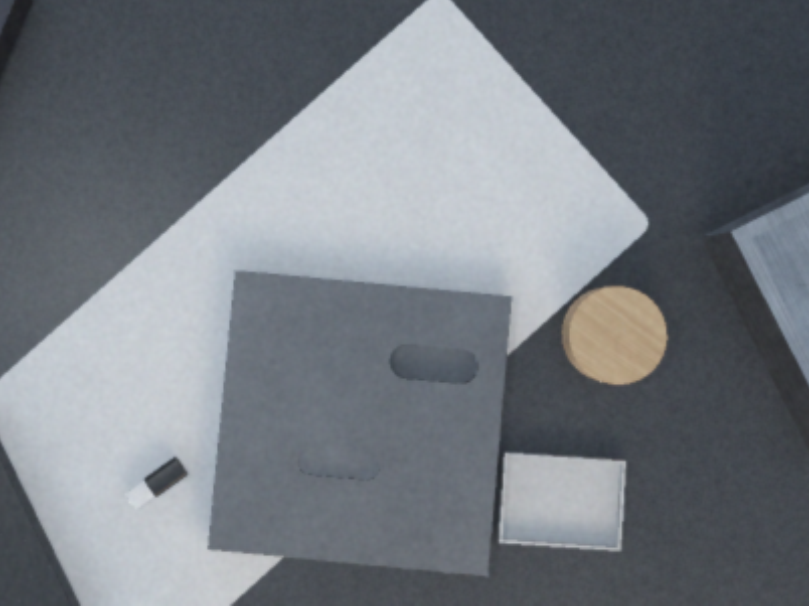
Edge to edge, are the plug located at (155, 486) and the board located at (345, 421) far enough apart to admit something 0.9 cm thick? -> yes
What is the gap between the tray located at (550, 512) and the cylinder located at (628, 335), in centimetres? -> approximately 4.9 cm
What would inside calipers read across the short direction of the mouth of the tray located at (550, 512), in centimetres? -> approximately 5.3 cm
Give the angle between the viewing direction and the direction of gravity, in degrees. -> approximately 3 degrees
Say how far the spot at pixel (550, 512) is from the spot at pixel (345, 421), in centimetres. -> approximately 14.5 cm
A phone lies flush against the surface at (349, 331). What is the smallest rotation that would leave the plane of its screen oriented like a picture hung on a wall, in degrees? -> approximately 90 degrees
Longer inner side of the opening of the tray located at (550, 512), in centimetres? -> approximately 7.4 cm
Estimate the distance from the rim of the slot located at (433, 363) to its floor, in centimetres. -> approximately 0.9 cm
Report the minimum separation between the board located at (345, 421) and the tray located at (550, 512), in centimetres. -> approximately 0.5 cm
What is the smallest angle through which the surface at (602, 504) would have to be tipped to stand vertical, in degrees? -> approximately 90 degrees
